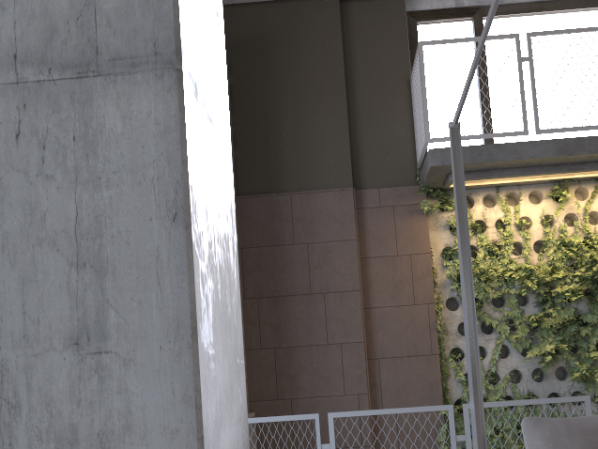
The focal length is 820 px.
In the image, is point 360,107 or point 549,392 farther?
point 360,107

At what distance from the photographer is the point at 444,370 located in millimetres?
7981

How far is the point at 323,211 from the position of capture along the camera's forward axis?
8168mm

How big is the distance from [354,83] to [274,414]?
3426 mm

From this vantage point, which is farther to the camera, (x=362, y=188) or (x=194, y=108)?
(x=362, y=188)

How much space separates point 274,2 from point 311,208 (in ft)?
7.05

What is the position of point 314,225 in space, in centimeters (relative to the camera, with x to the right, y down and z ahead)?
(15, 2, 815)

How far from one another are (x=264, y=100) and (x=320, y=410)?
3.13 m

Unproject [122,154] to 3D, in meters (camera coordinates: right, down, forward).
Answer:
(-0.23, -0.09, 1.08)

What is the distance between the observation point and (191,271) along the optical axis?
1049mm

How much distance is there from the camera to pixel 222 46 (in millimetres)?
1594

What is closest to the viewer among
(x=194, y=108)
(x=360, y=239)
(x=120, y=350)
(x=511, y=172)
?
(x=120, y=350)

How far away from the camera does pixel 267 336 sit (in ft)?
26.1

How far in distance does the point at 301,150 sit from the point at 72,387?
7363 mm

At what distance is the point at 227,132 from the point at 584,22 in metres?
8.01

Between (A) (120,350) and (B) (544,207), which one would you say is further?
(B) (544,207)

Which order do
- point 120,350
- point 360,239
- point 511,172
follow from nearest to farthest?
point 120,350 < point 511,172 < point 360,239

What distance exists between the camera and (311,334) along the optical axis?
26.0ft

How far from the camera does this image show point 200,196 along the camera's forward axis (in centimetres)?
116

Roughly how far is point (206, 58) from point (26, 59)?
12.4 inches

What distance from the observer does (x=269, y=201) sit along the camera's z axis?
27.0 feet

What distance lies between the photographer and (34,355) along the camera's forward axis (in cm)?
103

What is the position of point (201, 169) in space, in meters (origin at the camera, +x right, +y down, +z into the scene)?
(-0.14, -0.08, 1.19)
